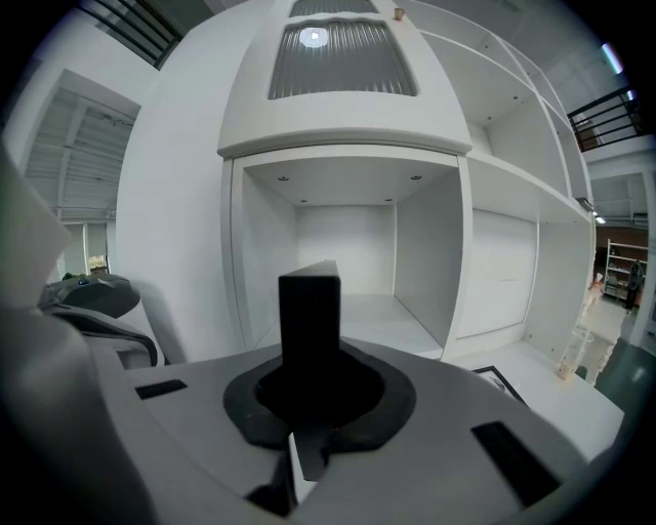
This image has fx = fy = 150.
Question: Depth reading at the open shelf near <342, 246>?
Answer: 39.2 centimetres

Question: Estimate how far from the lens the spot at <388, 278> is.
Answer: 38.9 centimetres

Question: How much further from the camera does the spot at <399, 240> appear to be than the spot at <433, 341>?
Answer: 17.1 centimetres

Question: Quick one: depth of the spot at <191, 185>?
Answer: 40.0 centimetres

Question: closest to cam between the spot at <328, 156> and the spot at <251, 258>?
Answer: the spot at <328, 156>

